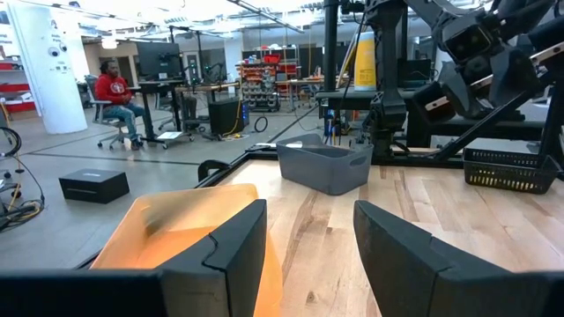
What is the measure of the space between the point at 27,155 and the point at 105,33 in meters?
2.25

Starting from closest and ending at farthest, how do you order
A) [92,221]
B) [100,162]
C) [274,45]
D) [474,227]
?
[474,227] → [92,221] → [100,162] → [274,45]

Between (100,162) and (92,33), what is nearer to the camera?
(100,162)

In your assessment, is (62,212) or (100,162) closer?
(62,212)

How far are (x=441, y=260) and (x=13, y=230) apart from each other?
112.58 inches

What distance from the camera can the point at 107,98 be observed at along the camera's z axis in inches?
136.59

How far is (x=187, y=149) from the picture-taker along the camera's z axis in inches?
136.80

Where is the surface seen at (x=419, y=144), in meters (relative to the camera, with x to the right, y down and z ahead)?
(0.503, -0.062, 1.057)

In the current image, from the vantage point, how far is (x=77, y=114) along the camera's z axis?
4139mm

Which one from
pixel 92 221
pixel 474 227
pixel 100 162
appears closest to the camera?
pixel 474 227

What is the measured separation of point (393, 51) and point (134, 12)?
5087 mm

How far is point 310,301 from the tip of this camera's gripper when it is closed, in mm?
249

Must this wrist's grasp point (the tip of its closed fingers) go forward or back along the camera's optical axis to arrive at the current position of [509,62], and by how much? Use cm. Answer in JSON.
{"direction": "forward", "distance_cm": 22.5}

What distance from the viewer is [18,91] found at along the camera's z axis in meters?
4.19

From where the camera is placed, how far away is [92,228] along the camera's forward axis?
2.01 meters

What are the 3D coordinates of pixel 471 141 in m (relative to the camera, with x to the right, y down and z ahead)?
(0.476, -0.052, 0.723)

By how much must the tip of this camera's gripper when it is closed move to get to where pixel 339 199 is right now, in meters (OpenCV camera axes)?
(0.096, 0.054, 0.439)

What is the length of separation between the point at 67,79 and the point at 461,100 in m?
5.03

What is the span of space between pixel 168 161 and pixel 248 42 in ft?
8.12

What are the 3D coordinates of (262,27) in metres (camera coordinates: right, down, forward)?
(-0.351, -2.094, 4.446)

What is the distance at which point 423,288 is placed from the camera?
0.06m

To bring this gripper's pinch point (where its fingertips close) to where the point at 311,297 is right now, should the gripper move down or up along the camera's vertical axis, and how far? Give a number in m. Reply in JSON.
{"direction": "down", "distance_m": 0.135}

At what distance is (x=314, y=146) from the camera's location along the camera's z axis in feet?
2.23

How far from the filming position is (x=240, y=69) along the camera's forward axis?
4473 millimetres

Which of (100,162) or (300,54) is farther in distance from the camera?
(300,54)

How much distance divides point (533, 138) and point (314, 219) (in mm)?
697

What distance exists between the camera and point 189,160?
3073mm
